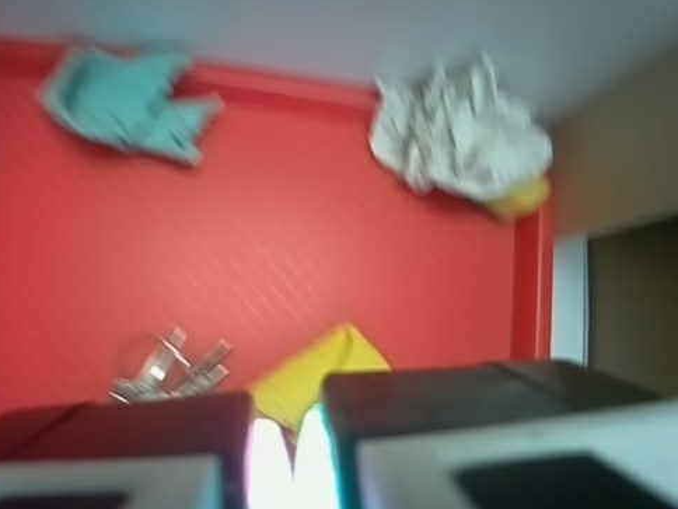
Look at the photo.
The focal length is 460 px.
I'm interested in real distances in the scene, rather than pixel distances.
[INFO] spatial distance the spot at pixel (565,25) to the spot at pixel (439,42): 2.4 in
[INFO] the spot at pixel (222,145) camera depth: 10.5 in
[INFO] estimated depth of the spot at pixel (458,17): 9.0 in
